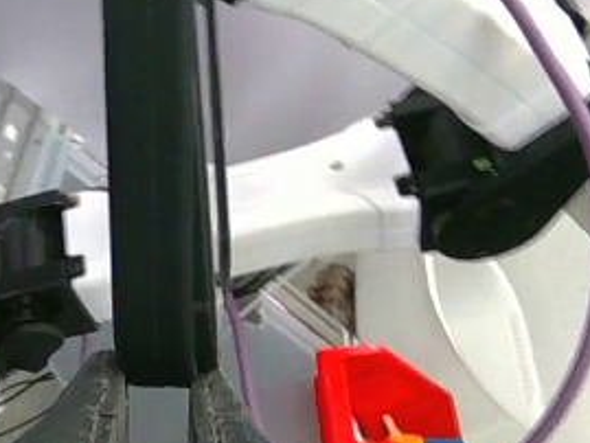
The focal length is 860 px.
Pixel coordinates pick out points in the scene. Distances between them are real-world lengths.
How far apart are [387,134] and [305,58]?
0.28 m

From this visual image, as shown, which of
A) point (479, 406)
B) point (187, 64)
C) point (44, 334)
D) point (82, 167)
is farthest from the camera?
point (479, 406)

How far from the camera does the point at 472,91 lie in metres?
0.41

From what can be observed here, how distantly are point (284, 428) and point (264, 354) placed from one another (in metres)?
0.08

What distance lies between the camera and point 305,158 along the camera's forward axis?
492mm

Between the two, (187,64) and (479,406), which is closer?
(187,64)

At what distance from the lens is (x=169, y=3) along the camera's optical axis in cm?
11.0

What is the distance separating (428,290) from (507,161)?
0.70 metres

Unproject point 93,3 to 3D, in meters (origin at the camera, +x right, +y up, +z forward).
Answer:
(-0.167, 0.180, 0.703)

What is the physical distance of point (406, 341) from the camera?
1132 mm

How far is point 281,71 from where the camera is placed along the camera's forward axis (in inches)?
30.17

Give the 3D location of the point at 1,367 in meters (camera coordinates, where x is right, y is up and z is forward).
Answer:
(-0.183, -0.091, 0.513)

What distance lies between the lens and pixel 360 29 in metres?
0.36

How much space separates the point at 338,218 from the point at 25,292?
177mm

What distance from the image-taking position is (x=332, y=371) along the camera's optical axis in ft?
2.89

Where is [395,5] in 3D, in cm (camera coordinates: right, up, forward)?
(3.8, 8.5, 35.3)

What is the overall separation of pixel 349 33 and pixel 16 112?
47.4cm

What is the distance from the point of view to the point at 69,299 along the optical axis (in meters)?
0.47

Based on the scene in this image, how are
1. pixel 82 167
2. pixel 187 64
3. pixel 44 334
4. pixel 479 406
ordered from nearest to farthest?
pixel 187 64 < pixel 44 334 < pixel 82 167 < pixel 479 406

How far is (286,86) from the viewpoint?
779mm

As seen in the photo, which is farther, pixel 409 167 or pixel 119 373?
pixel 409 167

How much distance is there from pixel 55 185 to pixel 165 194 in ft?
2.16
